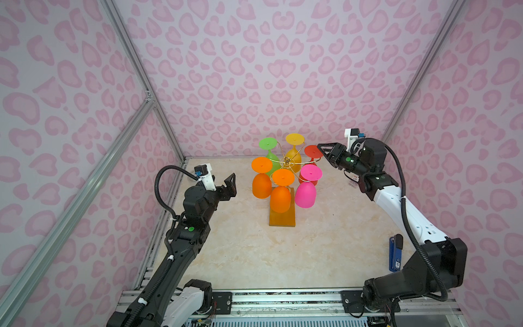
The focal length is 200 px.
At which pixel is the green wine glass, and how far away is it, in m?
(269, 143), 0.823 m
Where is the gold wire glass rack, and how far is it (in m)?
(276, 219), 0.947 m
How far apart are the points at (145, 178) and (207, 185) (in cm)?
46.0
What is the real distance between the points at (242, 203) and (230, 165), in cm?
28.8
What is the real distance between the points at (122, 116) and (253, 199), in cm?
65.2
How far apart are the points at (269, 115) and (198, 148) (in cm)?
47.2
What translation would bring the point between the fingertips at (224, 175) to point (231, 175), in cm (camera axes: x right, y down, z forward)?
3.6, 0.2, -4.8
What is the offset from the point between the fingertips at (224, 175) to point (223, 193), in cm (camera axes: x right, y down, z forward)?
1.6, 6.1, -8.7
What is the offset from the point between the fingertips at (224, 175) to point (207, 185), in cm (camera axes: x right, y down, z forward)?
-3.0, 3.2, -10.5
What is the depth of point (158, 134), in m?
1.025
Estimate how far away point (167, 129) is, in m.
1.077
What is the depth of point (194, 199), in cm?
54.7
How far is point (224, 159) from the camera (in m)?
1.220
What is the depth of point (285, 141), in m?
0.810
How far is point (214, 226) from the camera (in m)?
0.953
